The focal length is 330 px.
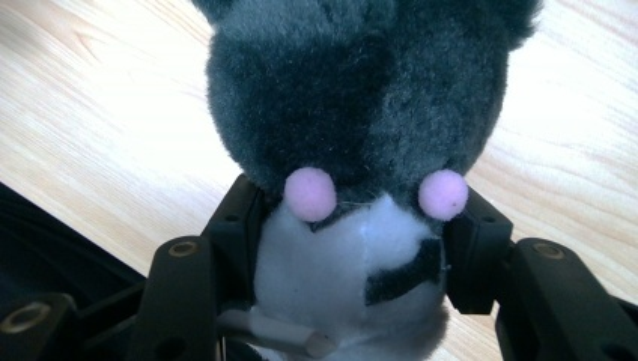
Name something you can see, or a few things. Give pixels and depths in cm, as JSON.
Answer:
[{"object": "plush toy", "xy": [361, 128], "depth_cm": 5.5}]

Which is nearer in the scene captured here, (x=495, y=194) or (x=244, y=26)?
(x=244, y=26)

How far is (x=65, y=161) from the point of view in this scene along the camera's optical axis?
26.0 cm

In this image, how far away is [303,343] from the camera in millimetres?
62

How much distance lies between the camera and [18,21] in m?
0.246

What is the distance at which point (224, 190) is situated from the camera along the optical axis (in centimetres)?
25.2

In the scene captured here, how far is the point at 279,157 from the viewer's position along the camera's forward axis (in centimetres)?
6.0

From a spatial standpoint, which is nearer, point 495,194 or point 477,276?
point 477,276

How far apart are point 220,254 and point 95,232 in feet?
0.830

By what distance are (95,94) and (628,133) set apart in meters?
0.384

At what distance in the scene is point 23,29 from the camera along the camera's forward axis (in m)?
0.246

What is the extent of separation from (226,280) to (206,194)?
19.0cm

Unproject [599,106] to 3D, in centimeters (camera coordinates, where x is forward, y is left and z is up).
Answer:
(21.9, -19.0, 5.0)

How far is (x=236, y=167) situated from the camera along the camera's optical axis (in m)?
0.248

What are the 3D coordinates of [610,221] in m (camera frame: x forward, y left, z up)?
(0.230, -0.207, -0.030)

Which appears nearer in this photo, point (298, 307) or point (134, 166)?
point (298, 307)

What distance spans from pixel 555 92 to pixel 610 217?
0.320ft

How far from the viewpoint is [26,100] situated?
255 millimetres
